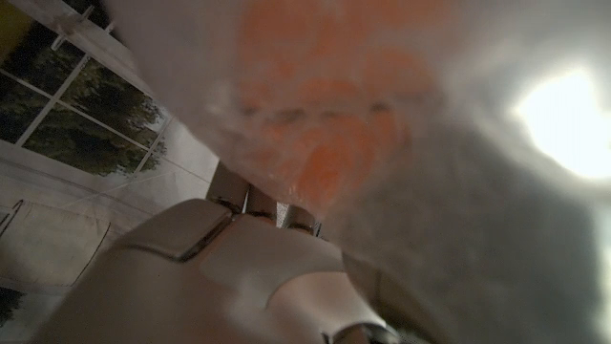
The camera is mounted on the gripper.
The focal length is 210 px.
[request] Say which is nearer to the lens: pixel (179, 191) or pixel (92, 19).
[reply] Pixel (92, 19).
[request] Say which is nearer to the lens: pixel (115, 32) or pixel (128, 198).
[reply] Pixel (115, 32).
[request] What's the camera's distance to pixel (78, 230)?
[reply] Roughly 356 mm.
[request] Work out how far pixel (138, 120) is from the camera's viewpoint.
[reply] Roughly 374 mm.
